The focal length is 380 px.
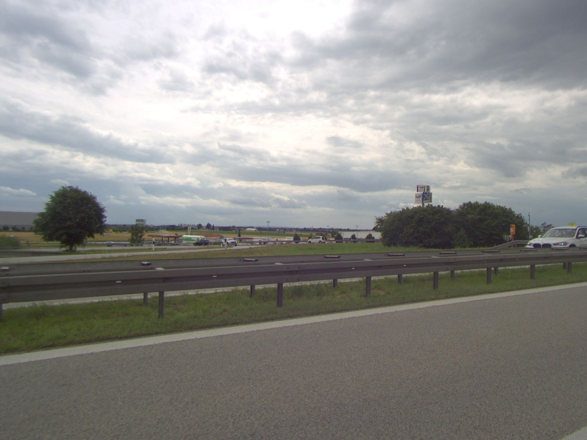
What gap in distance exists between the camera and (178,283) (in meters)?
5.45

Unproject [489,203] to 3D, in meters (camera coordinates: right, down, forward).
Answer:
(25.60, -2.05, 49.79)

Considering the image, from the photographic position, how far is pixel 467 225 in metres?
48.1

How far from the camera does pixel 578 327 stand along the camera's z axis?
5.45 m

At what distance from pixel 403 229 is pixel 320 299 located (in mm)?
44257

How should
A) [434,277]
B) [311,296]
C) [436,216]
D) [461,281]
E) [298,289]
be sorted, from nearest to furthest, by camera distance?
[311,296]
[298,289]
[461,281]
[434,277]
[436,216]

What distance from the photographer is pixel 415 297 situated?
7.26m

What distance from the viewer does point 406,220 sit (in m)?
50.6

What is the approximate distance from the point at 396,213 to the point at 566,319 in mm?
45848

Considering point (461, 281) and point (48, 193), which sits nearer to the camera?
point (461, 281)

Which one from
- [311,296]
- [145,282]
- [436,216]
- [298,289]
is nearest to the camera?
[145,282]

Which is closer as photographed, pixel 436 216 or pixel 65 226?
pixel 65 226

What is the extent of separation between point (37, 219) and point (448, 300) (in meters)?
47.3

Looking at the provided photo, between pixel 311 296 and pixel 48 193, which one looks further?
pixel 48 193

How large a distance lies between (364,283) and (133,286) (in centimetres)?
437

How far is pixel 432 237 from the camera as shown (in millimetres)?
47262

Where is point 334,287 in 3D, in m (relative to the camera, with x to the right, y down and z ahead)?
(0.87, 1.37, 8.10)

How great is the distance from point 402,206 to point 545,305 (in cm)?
4789

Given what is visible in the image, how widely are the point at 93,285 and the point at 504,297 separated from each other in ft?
23.7

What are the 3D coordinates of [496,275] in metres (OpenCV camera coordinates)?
(5.59, 1.48, 10.50)

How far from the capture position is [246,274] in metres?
6.01

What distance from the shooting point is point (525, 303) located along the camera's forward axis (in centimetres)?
713

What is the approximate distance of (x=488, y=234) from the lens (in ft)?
156
